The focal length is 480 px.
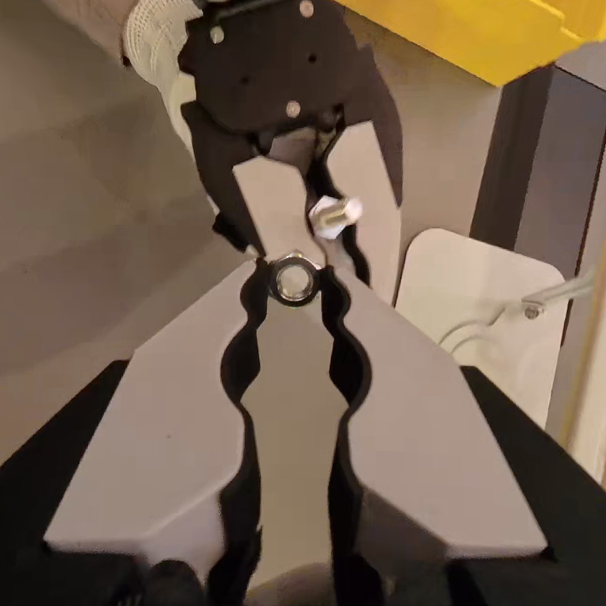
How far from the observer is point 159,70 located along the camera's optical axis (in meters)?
0.26

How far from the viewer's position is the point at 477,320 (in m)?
0.42

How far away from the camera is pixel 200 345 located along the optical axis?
9.8 cm

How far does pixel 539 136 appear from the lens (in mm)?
453

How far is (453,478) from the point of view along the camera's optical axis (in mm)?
72

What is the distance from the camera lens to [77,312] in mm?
337

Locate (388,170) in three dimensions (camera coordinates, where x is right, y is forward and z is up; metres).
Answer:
(0.038, 0.221, 0.059)

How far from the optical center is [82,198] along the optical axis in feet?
1.12

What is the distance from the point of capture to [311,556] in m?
0.38

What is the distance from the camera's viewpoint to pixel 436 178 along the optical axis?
42.1 centimetres
